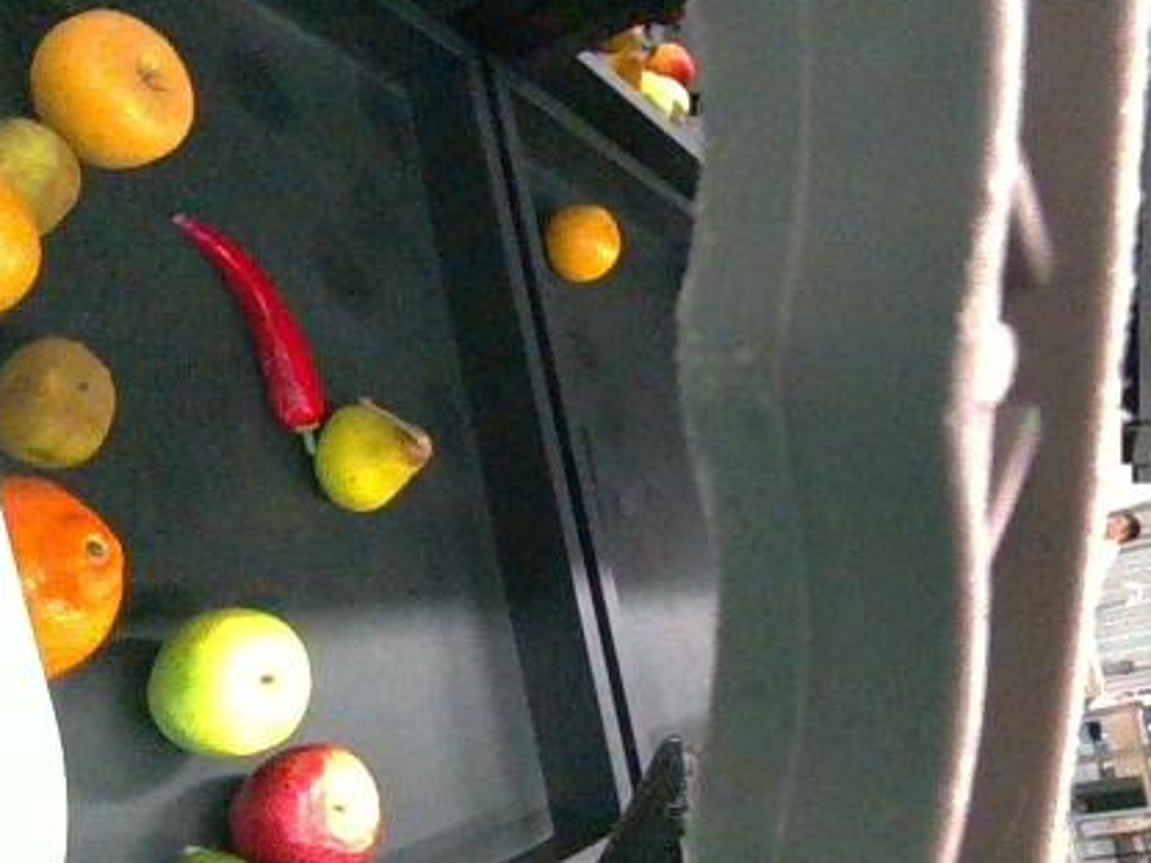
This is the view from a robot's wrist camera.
**Suppose a lens blur is added that grows stronger with distance from the camera. Which of the orange near (67, 549) or the lemon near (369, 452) would be less blurred?**
the orange

**Sweeping across the picture rightward, which of the orange near (67, 549) or the red apple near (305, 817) gets touched last?**
the red apple

**If a sideways scanning beam hits the orange near (67, 549) after the lemon, is it travelling toward the left or right?**
left

**If this photo were printed on thin paper and viewed from the front, which side would the red apple be on, left or right?**
left

**Ranked by vertical place in the image, with rank 1 nearest the top edge, which of the red apple or the orange near (67, 549) has the lower-numbered rank?**
the orange

**Suppose both were swapped for identical balls at the same spots. Which ball would appear larger, the orange near (67, 549) or the red chilli?**
the orange

